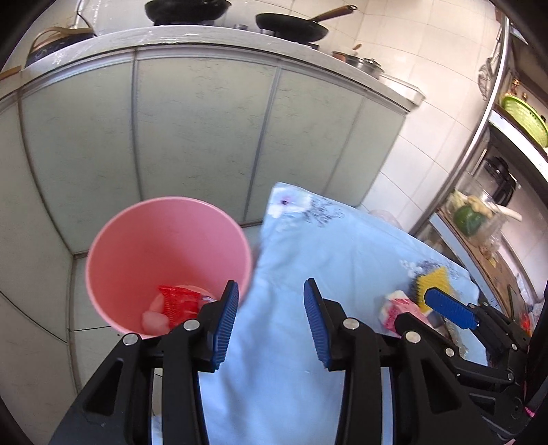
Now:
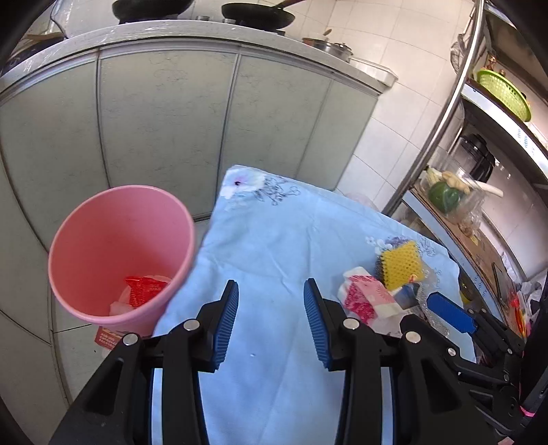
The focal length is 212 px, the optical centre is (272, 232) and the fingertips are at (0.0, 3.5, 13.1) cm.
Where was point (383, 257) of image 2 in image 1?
[418, 282]
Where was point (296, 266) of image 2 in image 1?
[343, 288]
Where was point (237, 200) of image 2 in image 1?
[287, 220]
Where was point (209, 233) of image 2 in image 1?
[263, 253]
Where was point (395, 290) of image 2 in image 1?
[427, 311]
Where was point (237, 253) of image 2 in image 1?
[291, 274]
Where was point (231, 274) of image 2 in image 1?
[286, 295]
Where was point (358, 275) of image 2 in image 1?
[398, 298]
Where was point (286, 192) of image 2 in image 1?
[331, 215]
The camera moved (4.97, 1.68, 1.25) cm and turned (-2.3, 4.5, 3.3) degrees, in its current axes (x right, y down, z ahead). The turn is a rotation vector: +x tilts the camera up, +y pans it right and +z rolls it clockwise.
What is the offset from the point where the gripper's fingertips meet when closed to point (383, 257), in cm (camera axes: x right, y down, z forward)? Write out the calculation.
Match in image 1: (418, 282)
Lens distortion: too large to triangulate
Depth by eye ≈ 25.2 cm
Right of the camera ≈ 14.7 cm
Down from the camera ≈ 3.4 cm
From the fingertips = (right, down, depth) - fingertips = (14.7, 3.4, 25.2) - (0.0, 3.5, 13.1) = (14.7, -0.1, 12.1) cm
Is that point where the fingertips would close? no
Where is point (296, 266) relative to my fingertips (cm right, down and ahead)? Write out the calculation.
Match in image 1: (343, 288)
Lens distortion: too large to triangulate
Depth by eye ≈ 27.3 cm
Right of the camera = (x - centre x) · depth / focal length = (296 - 272) · 27.3 / 212 = 3.1 cm
Down from the camera = (y - centre y) · depth / focal length = (266 - 232) · 27.3 / 212 = 4.4 cm
From the fingertips = (right, down, depth) - fingertips = (3.1, 4.4, 27.3) - (0.0, 3.5, 13.1) = (3.1, 0.9, 14.2) cm
Is that point where the fingertips would close? no
